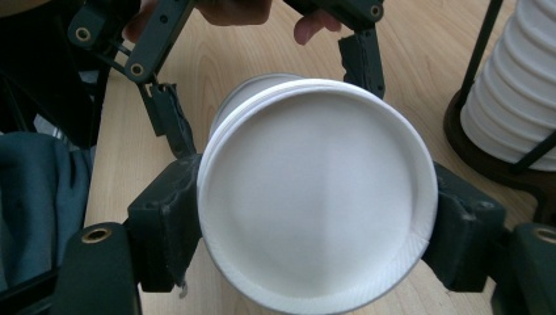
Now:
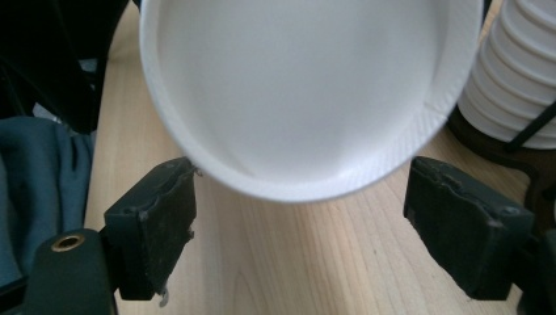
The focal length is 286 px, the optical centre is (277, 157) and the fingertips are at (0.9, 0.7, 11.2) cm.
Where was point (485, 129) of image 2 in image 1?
[490, 149]
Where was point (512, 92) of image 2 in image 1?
[516, 114]
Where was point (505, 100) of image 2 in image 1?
[509, 121]
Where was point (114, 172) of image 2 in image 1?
[113, 191]
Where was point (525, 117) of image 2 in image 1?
[531, 139]
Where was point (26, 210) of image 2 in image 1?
[21, 231]
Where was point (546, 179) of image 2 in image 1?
[554, 202]
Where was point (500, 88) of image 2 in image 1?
[504, 109]
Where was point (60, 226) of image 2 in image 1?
[55, 247]
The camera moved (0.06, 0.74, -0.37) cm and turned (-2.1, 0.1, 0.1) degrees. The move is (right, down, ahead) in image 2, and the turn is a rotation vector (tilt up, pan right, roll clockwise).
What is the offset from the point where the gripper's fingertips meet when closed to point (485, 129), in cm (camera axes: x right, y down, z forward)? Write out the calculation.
In image 1: (490, 149)
Lens distortion: small
With the camera's turn undone = (490, 149) rotated by (2.1, -0.1, -0.1) degrees = (490, 138)
Parallax in y = 138 - 129 = 9 px, too small to triangulate
Estimated depth ≈ 20.3 cm
Right of the camera ≈ 15.0 cm
Down from the camera ≈ -2.0 cm
From the fingertips = (right, down, depth) - fingertips = (15.0, -2.0, 20.3) - (0.9, 0.7, 11.2) = (14.1, -2.7, 9.1) cm
Between the fingers? no
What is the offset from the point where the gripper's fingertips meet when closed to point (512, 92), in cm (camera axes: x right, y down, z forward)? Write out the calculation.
In image 1: (516, 114)
Lens distortion: small
With the camera's turn undone = (516, 114) rotated by (2.1, -0.1, -0.1) degrees = (517, 103)
Parallax in y = 103 - 92 = 11 px
Pixels from centre = 103 - 157 = -54 px
Depth = (focal length · move down - pixels from centre · move ahead) / parallax = (286 · 0.74 - (-54) · (-0.37)) / 11 = (211.64 - 19.98) / 11 = 191.66 / 11 = 17.4 cm
Right of the camera = (x - centre x) · depth / focal length = (512 - 277) · 17.4 / 286 = 14.3 cm
Down from the camera = (y - centre y) · depth / focal length = (92 - 157) · 17.4 / 286 = -4.0 cm
From the fingertips = (right, down, depth) - fingertips = (14.3, -4.0, 17.4) - (0.9, 0.7, 11.2) = (13.4, -4.7, 6.2) cm
Between the fingers? no
